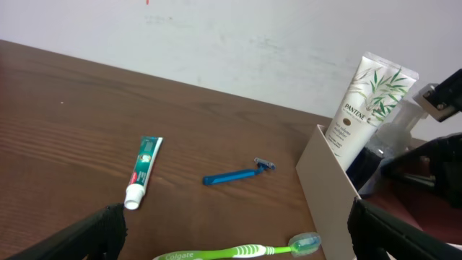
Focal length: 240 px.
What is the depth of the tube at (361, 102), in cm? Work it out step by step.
Actual size: about 12.6 cm
Opposite edges: (329, 145), (393, 63)
Apparent size = sqrt((393 - 329)^2 + (145 - 63)^2) = 104 px
Depth = focal length * actual size / apparent size = 240 * 12.6 / 104 = 29.1 cm
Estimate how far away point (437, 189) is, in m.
0.256
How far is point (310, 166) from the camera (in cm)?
36.0
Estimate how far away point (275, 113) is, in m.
0.590
